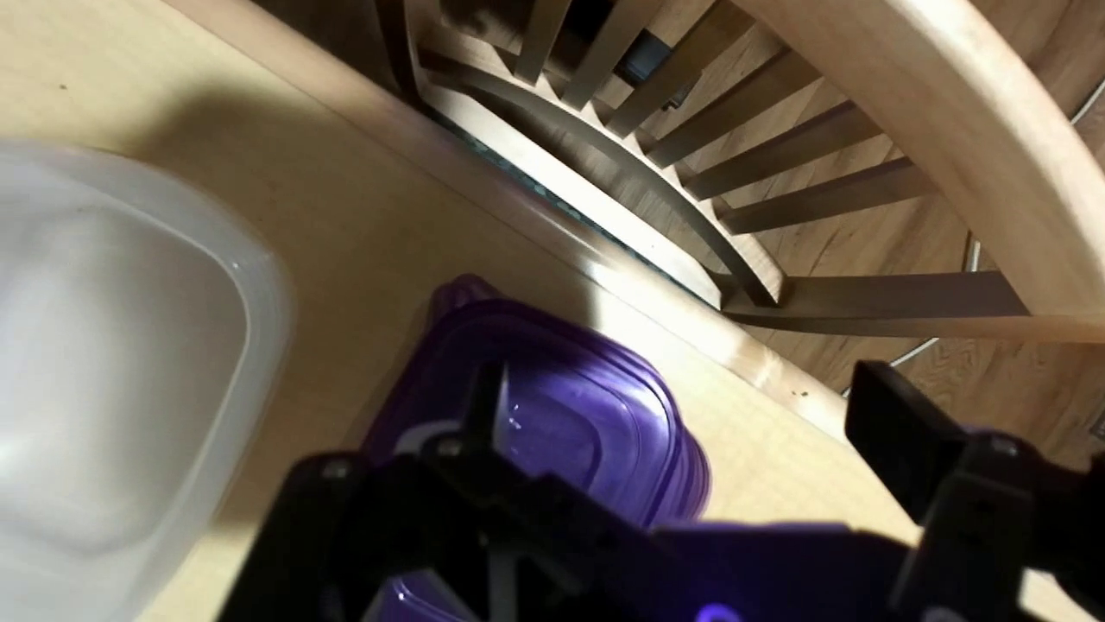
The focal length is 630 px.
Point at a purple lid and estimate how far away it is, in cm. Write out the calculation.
Position in the image: (592, 428)
Opposite edges: (410, 362), (704, 500)
Size in the image = sqrt((704 - 410)^2 + (500 - 362)^2) = 325 px
Physical size ≈ 19.5 cm
Depth = focal length * physical size / size in the image = 630 * 19.5 / 325 = 37.8 cm
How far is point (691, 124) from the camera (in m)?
0.473
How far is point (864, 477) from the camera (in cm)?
41.1
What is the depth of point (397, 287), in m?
0.361
